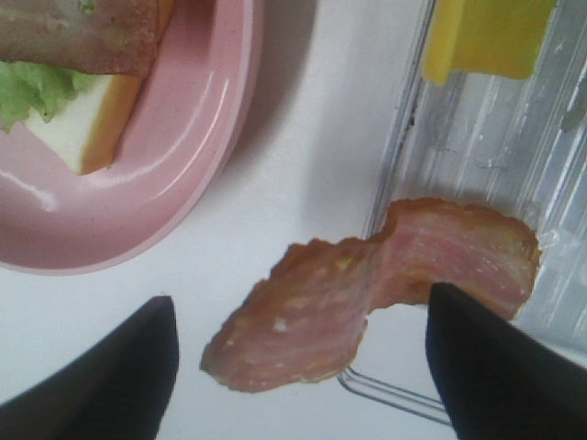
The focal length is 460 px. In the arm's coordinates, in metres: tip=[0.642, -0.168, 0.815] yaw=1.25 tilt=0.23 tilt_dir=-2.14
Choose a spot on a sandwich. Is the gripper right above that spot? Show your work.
Sandwich: pixel (78, 57)
Spot straight below the gripper: (294, 322)
Error right in the image ≈ -0.082 m
Error up in the image ≈ 0.066 m
Image right, in the arm's axes = (cos(yaw), sin(yaw)) = (cos(1.25), sin(1.25)) = (0.315, 0.949)
Image up, in the arm's axes = (-sin(yaw), cos(yaw)) = (-0.949, 0.315)
Move = error right × image right + error up × image up = -0.082 × (0.315, 0.949) + 0.066 × (-0.949, 0.315) = (-0.088, -0.057) m
Goal = tip + move = (0.642, -0.168) + (-0.088, -0.057) = (0.554, -0.225) m
Length of the move = √((-0.088)² + (-0.057)²) = 0.105 m
Lined up (within 0.02 m)? 0.105 ≥ 0.02, so no
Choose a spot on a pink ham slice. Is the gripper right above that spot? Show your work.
Pink ham slice: pixel (84, 36)
Spot straight below the gripper: (294, 322)
Error right in the image ≈ -0.078 m
Error up in the image ≈ 0.072 m
Image right, in the arm's axes = (cos(yaw), sin(yaw)) = (cos(1.25), sin(1.25)) = (0.315, 0.949)
Image up, in the arm's axes = (-sin(yaw), cos(yaw)) = (-0.949, 0.315)
Move = error right × image right + error up × image up = -0.078 × (0.315, 0.949) + 0.072 × (-0.949, 0.315) = (-0.093, -0.051) m
Goal = tip + move = (0.642, -0.168) + (-0.093, -0.051) = (0.549, -0.219) m
Length of the move = √((-0.093)² + (-0.051)²) = 0.106 m
Lined up (within 0.02 m)? 0.106 ≥ 0.02, so no
